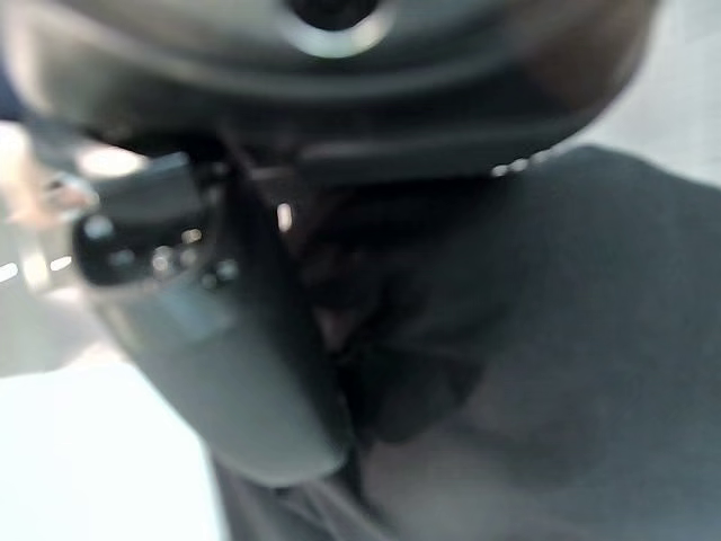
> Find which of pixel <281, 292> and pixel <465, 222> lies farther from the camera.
pixel <465, 222>
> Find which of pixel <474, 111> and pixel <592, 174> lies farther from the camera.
pixel <592, 174>
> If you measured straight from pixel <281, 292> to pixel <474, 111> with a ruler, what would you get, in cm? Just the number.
4.3
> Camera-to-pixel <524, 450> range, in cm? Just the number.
7.1
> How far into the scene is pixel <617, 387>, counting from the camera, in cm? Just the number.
7.0
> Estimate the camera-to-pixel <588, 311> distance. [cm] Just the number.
7.4
